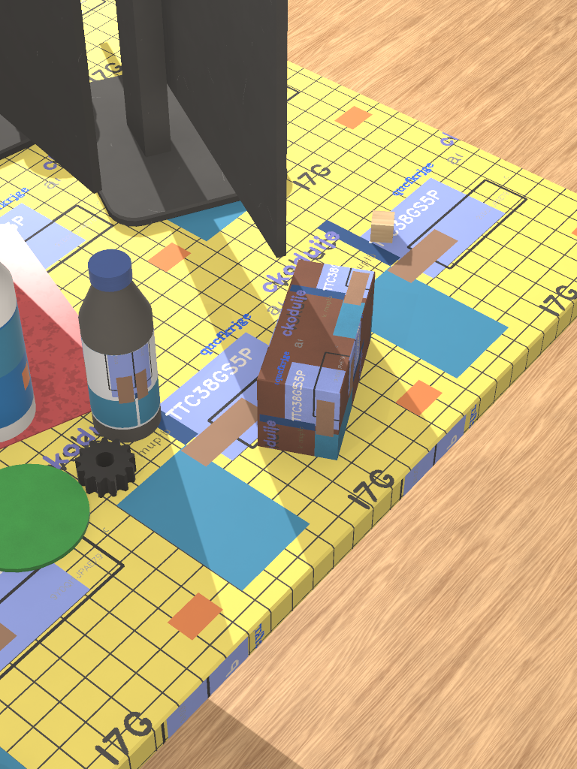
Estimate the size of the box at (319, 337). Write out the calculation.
Actual size: about 15.2 cm
Opposite edges: (288, 451), (339, 266)
Size in the image = sqrt((339 - 288)^2 + (451 - 266)^2) = 192 px
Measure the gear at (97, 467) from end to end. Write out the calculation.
Actual size: about 4.3 cm
Opposite edges: (76, 470), (135, 464)
Size in the image = sqrt((135 - 76)^2 + (470 - 464)^2) = 59 px
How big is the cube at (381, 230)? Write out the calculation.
Actual size: about 2.7 cm
Opposite edges: (381, 242), (383, 211)
Size in the image = sqrt((383 - 381)^2 + (242 - 211)^2) = 31 px
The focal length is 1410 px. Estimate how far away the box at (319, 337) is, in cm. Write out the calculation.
Depth = focal length * actual size / size in the image = 1410 * 15.2 / 192 = 111.6 cm
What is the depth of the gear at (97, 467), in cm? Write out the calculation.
Depth = focal length * actual size / size in the image = 1410 * 4.3 / 59 = 102.8 cm
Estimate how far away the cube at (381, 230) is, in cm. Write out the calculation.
Depth = focal length * actual size / size in the image = 1410 * 2.7 / 31 = 122.8 cm
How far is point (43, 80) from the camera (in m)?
1.10
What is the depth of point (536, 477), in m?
1.95
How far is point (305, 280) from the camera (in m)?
1.08
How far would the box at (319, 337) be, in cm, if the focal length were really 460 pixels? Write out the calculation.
Depth = focal length * actual size / size in the image = 460 * 15.2 / 192 = 36.4 cm
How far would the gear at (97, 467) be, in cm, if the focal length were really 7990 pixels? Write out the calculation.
Depth = focal length * actual size / size in the image = 7990 * 4.3 / 59 = 582.3 cm
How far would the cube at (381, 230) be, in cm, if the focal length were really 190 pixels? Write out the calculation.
Depth = focal length * actual size / size in the image = 190 * 2.7 / 31 = 16.5 cm
